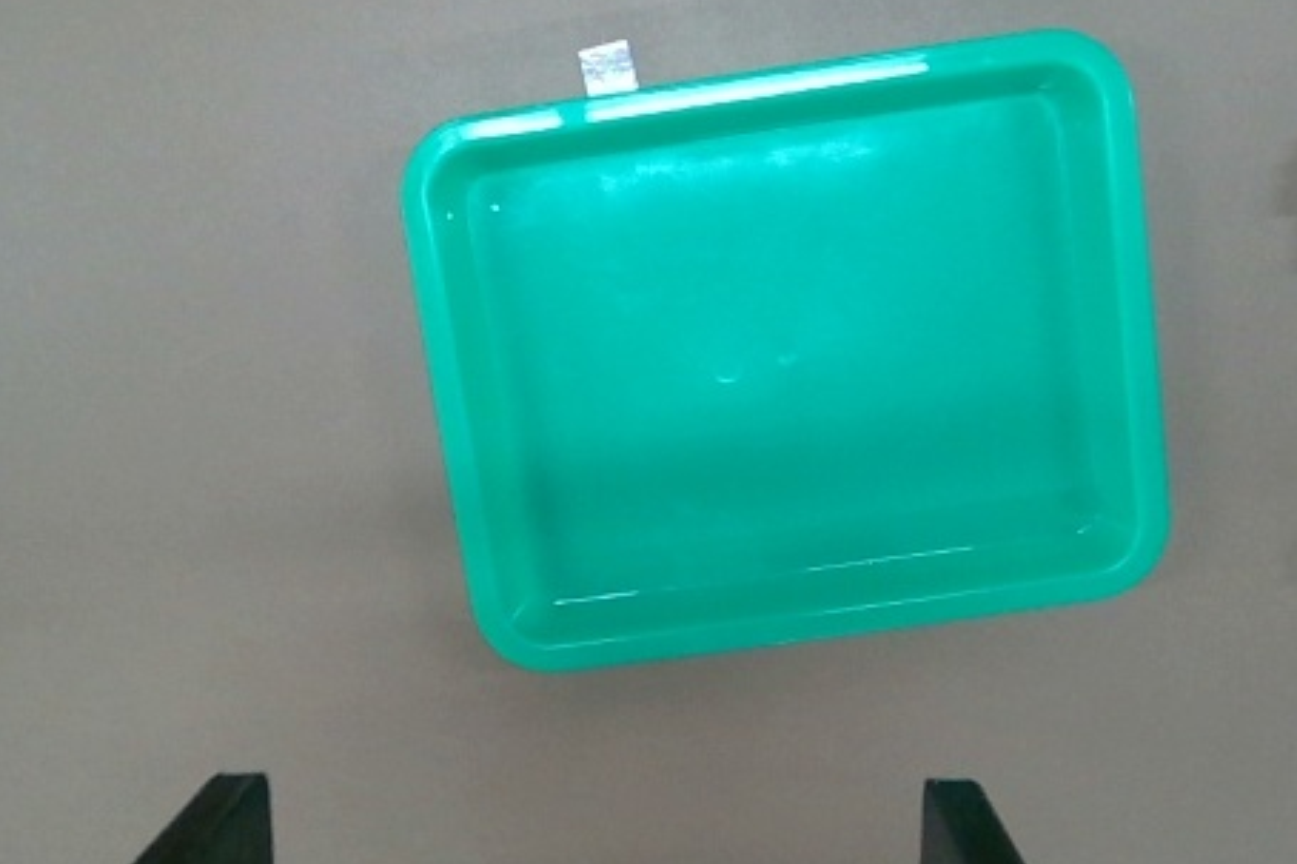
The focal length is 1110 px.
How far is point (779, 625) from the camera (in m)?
0.533
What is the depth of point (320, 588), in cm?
56.2
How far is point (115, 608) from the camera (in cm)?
56.6
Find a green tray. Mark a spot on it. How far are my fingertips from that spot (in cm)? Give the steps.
Where the fingertips would meet: at (600, 803), depth: about 16.4 cm
Green tray: at (791, 343), depth: about 53.4 cm
Ahead = object depth - fingertip depth = 53.4 - 16.4 = 37.0 cm
Right of the fingertips: about 6.9 cm
Down from the fingertips: about -8.3 cm
Straight-line distance = sqrt(ahead^2 + right^2 + down^2) = sqrt(37.0^2 + 6.9^2 + (-8.3)^2) = 38.5 cm
